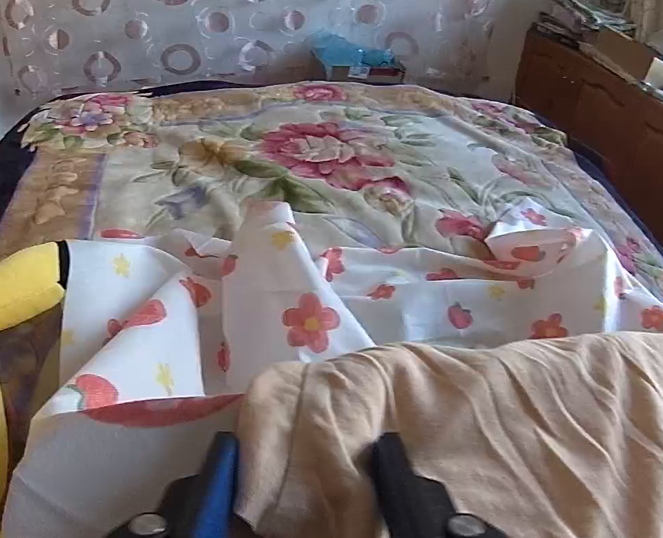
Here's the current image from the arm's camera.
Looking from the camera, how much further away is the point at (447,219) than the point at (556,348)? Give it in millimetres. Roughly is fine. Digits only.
524
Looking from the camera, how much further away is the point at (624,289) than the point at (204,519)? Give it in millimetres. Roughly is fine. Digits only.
417
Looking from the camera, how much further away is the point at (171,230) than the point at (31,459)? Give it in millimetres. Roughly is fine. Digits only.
462
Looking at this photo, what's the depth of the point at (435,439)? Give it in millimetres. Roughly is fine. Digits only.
117
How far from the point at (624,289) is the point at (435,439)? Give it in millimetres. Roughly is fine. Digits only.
527
